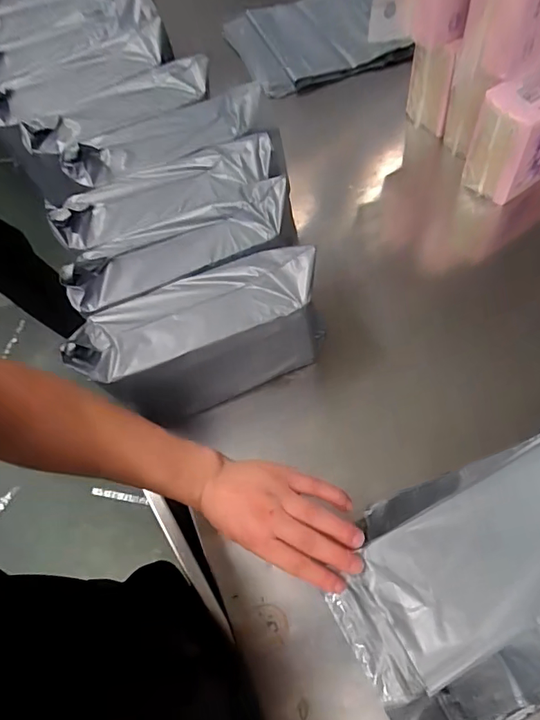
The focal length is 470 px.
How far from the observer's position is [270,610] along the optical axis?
0.470m

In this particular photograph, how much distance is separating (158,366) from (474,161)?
0.579 metres

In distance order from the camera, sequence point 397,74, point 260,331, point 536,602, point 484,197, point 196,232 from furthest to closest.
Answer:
point 397,74
point 484,197
point 196,232
point 260,331
point 536,602

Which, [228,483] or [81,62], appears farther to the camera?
[81,62]

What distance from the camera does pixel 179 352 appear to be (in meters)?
0.511

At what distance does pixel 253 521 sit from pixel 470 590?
19.8 centimetres

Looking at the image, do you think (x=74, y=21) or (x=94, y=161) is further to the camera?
(x=74, y=21)

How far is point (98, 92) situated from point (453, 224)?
1.833 feet

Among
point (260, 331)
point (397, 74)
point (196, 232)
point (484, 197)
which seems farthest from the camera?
point (397, 74)

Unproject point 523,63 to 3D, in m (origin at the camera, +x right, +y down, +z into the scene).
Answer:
(0.368, -0.414, 0.709)

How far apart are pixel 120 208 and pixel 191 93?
0.204 meters

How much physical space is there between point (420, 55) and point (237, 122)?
1.198 ft

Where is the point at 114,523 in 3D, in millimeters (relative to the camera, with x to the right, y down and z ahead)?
(-448, 492, 1404)

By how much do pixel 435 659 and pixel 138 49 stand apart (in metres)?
0.782

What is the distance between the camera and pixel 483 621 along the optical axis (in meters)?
0.339

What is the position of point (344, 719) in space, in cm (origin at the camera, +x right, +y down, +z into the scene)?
(7.0, 34.9, 40.0)

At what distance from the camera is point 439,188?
0.886 m

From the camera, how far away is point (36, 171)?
70.3 centimetres

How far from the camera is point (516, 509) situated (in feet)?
1.235

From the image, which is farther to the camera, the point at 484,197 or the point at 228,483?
the point at 484,197

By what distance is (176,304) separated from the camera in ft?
1.747

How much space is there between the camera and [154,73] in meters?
0.723

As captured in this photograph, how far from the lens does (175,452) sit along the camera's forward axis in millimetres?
433
